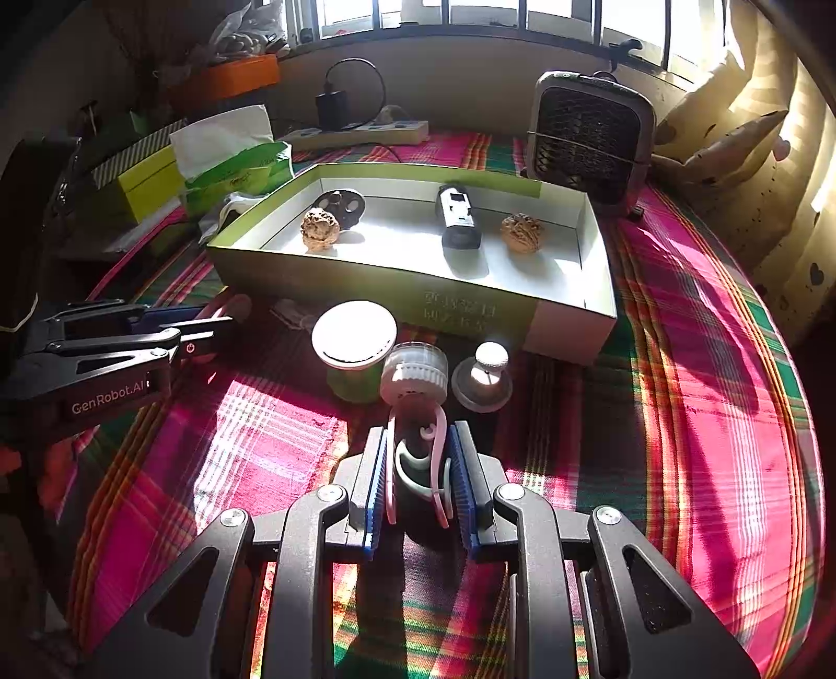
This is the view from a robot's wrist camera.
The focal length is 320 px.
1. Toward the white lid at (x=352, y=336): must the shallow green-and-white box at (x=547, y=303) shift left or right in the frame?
left
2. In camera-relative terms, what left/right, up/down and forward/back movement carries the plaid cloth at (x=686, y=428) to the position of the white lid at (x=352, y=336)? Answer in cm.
left by 16.4 cm / up by 4.6 cm / forward by 0.5 cm
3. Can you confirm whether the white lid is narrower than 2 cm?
nope
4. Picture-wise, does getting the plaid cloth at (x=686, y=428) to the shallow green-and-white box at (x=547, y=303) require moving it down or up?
up
